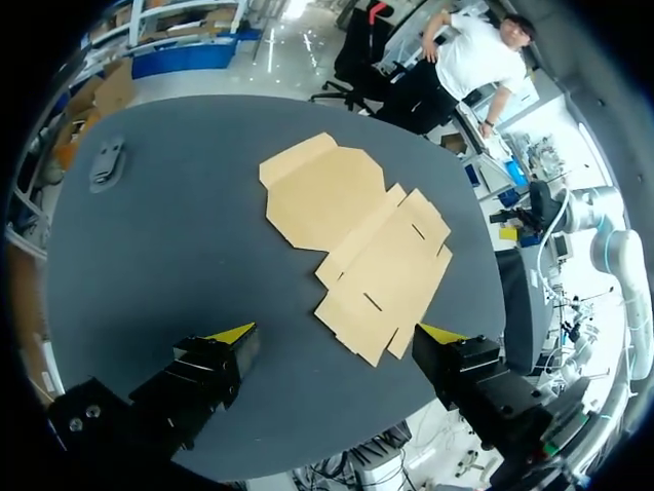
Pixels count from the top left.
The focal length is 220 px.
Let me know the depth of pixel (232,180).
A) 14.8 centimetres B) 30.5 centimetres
B
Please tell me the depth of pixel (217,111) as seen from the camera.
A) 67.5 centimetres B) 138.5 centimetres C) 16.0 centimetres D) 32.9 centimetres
D
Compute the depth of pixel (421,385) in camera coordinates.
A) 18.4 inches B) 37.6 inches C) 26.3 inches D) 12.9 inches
D
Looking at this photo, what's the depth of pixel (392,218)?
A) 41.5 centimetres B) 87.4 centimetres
A
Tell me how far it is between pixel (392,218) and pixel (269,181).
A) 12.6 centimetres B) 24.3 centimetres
B
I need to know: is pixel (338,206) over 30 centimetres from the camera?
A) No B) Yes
B
